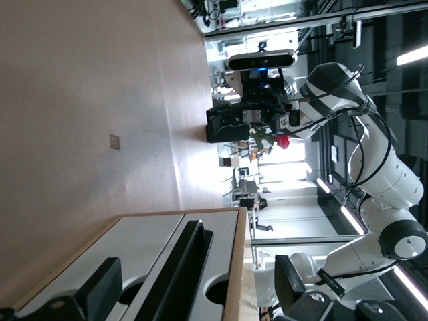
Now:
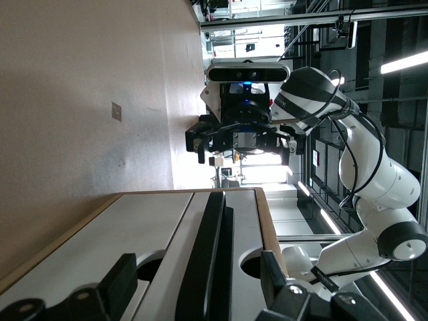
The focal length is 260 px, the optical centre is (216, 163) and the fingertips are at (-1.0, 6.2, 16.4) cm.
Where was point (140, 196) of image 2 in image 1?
[137, 218]
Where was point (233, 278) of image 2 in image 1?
[194, 304]
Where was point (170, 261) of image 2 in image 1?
[148, 286]
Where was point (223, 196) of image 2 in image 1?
[198, 224]
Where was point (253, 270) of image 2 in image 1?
[216, 294]
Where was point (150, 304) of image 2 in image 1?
out of view
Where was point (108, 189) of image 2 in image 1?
[109, 213]
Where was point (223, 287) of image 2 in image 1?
[183, 312]
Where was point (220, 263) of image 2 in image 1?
[185, 288]
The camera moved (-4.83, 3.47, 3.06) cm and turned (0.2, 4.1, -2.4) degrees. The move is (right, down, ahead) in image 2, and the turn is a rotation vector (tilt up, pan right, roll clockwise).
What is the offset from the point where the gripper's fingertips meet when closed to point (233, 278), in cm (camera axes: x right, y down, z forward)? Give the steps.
Match in image 1: (194, 304)
Lens distortion: small
With the camera's turn undone = (194, 304) rotated by (-0.2, -4.1, 2.4) degrees = (169, 305)
Parallax in x = 169 - 233 = -64 px
Pixels from centre = 169 - 216 = -47 px
Depth = (focal length * move right - pixels from centre * move ahead) / parallax = (260 * (-4.83) - (-47) * 3.06) / (-64) = (-1255.8 - (-143.82)) / (-64) = -1111.98 / (-64) = 17.4 cm
Right of the camera = (x - centre x) * depth / focal length = (233 - 216) * 17.4 / 260 = 1.1 cm
Down from the camera = (y - centre y) * depth / focal length = (278 - 163) * 17.4 / 260 = 7.7 cm
Offset = (right, down, depth) - fingertips = (1.1, 7.7, 17.4) - (-1.0, 6.2, 16.4) = (2.1, 1.5, 1.0) cm
Between the fingers? maybe
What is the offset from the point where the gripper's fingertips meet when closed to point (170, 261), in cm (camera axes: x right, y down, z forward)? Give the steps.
Match in image 1: (148, 286)
Lens distortion: small
With the camera's turn undone = (148, 286) rotated by (-0.2, -4.1, 2.4) degrees = (122, 286)
Parallax in x = 122 - 170 = -48 px
Pixels from centre = 122 - 216 = -94 px
Depth = (focal length * move right - pixels from centre * move ahead) / parallax = (260 * (-4.83) - (-94) * 3.06) / (-48) = (-1255.8 - (-287.64)) / (-48) = -968.16 / (-48) = 20.2 cm
Right of the camera = (x - centre x) * depth / focal length = (170 - 216) * 20.2 / 260 = -3.6 cm
Down from the camera = (y - centre y) * depth / focal length = (261 - 163) * 20.2 / 260 = 7.6 cm
Offset = (right, down, depth) - fingertips = (-3.6, 7.6, 20.2) - (-1.0, 6.2, 16.4) = (-2.6, 1.4, 3.8) cm
Between the fingers? no
